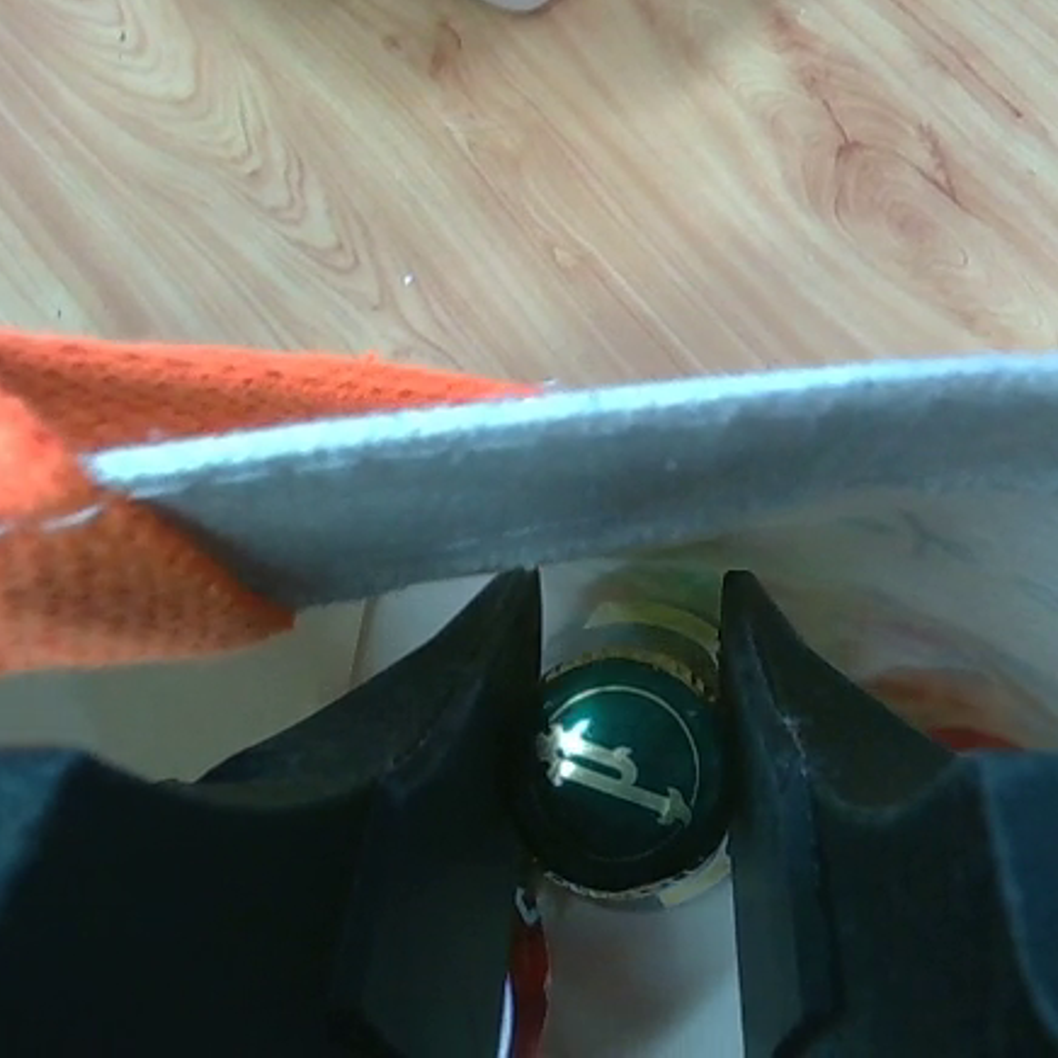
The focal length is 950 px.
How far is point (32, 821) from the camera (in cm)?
3.2
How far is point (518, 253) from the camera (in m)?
0.334
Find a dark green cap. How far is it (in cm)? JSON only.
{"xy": [622, 780], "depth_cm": 10.8}
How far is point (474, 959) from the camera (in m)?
0.081
